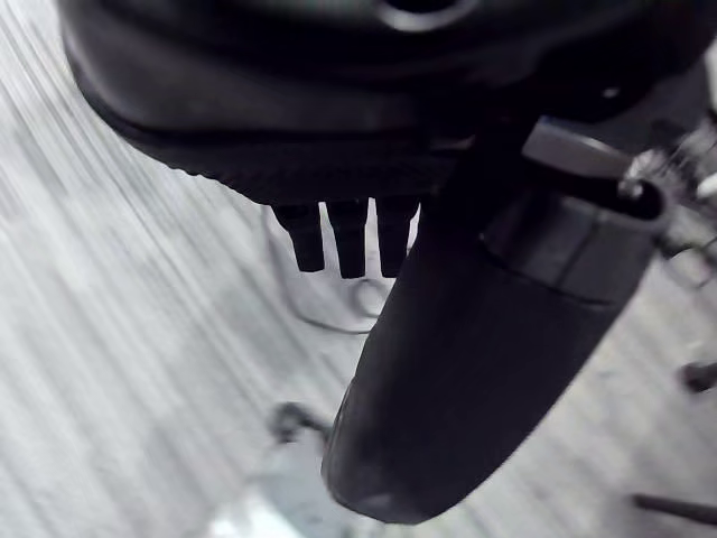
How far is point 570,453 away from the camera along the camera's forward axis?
2.265 ft

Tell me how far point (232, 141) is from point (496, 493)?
749 mm

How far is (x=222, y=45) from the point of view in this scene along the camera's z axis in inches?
1.88

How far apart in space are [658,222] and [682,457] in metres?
1.104

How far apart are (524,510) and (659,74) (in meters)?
0.787

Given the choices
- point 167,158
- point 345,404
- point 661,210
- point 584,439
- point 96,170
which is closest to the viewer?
point 661,210

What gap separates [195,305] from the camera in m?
0.577

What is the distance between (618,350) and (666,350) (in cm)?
16.6

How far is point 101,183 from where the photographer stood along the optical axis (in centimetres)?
56.8

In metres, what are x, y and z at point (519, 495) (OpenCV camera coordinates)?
(0.274, 0.400, 0.641)

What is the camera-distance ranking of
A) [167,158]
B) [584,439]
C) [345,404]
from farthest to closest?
[584,439] > [345,404] > [167,158]

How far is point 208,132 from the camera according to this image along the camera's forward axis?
0.212 feet

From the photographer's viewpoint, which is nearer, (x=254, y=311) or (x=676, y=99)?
(x=676, y=99)

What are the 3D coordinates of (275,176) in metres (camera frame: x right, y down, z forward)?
(-0.024, -0.026, 0.080)

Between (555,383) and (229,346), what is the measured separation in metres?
0.597

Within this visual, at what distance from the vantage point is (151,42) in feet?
0.157

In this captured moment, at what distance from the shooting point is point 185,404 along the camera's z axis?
538 millimetres

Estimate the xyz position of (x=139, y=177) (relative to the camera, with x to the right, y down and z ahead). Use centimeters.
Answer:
(-41.2, -18.6, 59.2)

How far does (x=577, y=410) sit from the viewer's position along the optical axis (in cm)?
71.4

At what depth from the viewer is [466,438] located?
2.71 inches

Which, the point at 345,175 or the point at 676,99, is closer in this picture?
the point at 676,99

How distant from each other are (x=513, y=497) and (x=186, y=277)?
0.719 meters

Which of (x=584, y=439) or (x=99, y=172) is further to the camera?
(x=584, y=439)
